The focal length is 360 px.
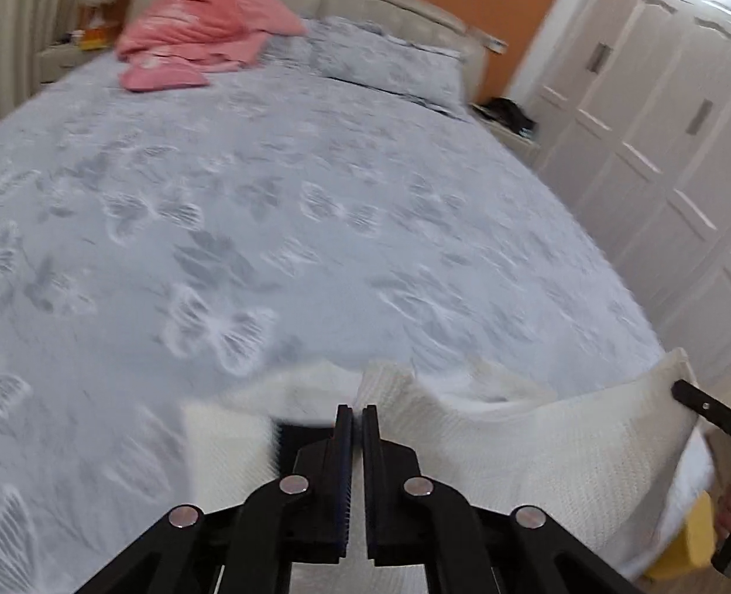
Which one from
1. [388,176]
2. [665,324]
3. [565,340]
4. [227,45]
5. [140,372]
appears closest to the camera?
[140,372]

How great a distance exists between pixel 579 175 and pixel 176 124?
75.59 inches

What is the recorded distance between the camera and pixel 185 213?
16.32 inches

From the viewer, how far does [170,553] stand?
1.92 inches

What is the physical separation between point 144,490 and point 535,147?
2411 millimetres

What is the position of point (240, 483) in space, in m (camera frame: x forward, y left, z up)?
(0.202, 0.082, -0.120)

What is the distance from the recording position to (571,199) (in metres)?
1.725

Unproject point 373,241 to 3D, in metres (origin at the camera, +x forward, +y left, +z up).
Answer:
(0.503, -0.012, 0.078)

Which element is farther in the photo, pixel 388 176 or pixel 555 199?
pixel 555 199

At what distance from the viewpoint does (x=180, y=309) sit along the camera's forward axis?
31.8 cm

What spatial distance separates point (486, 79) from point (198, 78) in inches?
72.51

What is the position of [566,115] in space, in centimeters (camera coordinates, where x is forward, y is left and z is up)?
(170.9, -119.8, 110.6)

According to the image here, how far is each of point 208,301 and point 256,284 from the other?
5.8 cm

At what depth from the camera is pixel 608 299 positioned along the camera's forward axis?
70.3cm

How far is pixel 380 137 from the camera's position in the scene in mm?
844

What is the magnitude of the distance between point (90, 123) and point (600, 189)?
2050mm

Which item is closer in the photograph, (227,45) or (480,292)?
(480,292)

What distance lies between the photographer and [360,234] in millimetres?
502

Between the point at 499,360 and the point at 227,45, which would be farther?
the point at 227,45

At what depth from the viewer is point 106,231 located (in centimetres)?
34.5

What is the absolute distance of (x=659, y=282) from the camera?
1188 mm

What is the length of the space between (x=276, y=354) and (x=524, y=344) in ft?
1.103

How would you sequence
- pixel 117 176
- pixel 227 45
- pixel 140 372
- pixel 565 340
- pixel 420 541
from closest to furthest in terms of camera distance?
pixel 420 541, pixel 140 372, pixel 117 176, pixel 565 340, pixel 227 45
